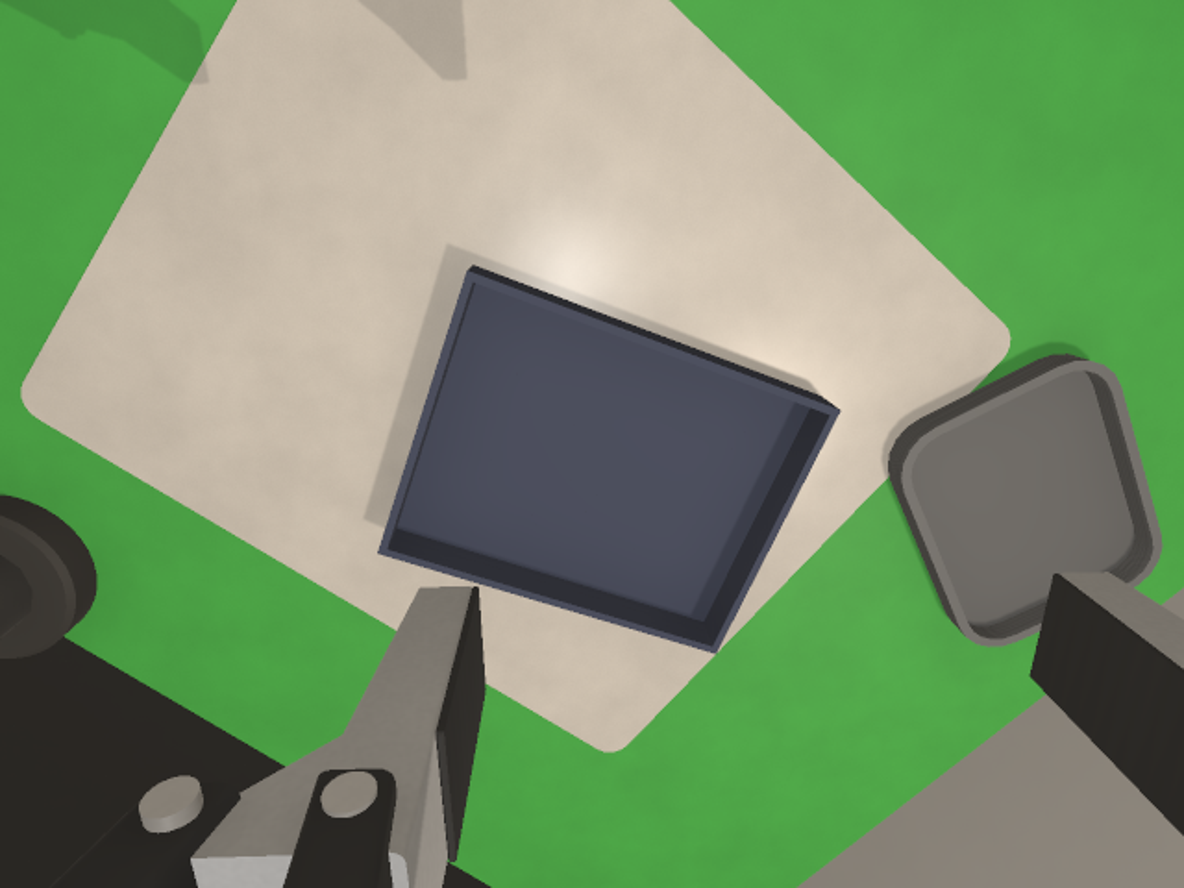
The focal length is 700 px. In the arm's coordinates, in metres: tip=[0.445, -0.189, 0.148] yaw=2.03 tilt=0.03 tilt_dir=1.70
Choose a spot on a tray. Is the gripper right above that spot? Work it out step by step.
Tray: at (600, 465)
Going straight down, the gripper lands at: (616, 329)
Gap right in the picture ≈ -0.007 m
Gap up in the picture ≈ -0.077 m
Picture right, in the arm's axes = (cos(yaw), sin(yaw)) = (cos(2.03), sin(2.03)) = (-0.443, 0.896)
Picture up, in the arm's axes = (-sin(yaw), cos(yaw)) = (-0.896, -0.443)
Move = gap right × picture right + gap up × picture up = -0.007 × (-0.443, 0.896) + (-0.077) × (-0.896, -0.443) = (0.072, 0.028) m
New position = tip + move = (0.445, -0.189) + (0.072, 0.028) = (0.517, -0.161) m
Distance to move = √(0.072² + 0.028²) = 0.077 m
Lined up (within 0.02 m)? 0.077 ≥ 0.02, so no
